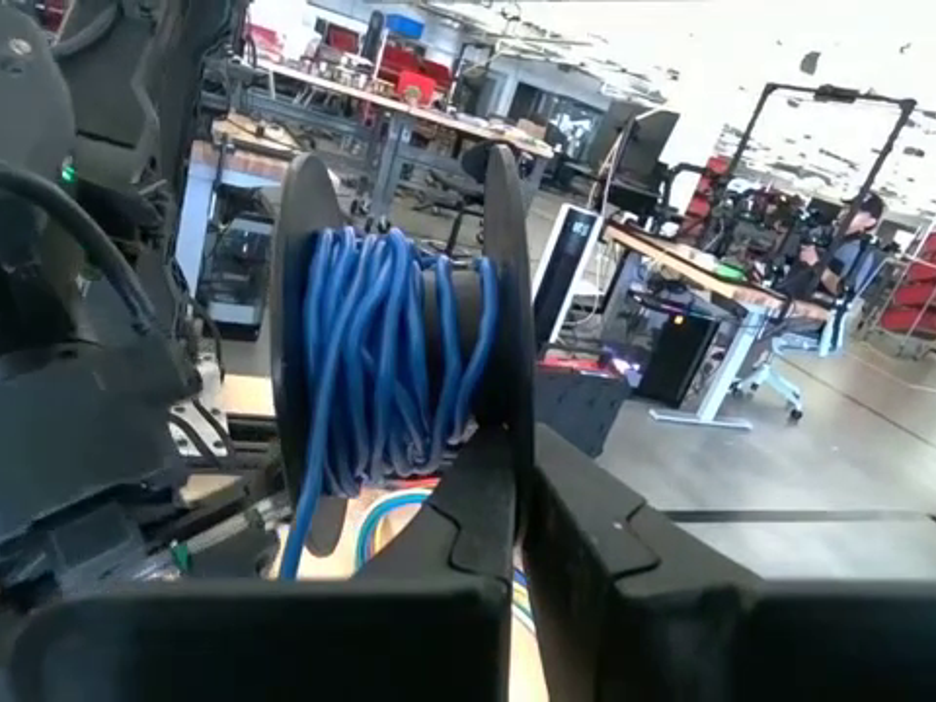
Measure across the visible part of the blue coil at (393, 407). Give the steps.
True size ≈ 2.8 cm
Endpoints: (310, 401), (468, 414)
Size in pixels = √((468 − 310)² + (414 − 401)²) = 159 px
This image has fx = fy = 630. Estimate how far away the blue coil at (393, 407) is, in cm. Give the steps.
Depth = focal length × true size / size in pixels = 630 × 2.8 / 159 = 11.1 cm
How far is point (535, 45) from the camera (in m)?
4.73
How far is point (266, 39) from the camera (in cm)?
414.1
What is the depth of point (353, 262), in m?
0.12
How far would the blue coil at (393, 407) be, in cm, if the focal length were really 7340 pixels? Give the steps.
Depth = focal length × true size / size in pixels = 7340 × 2.8 / 159 = 129.3 cm
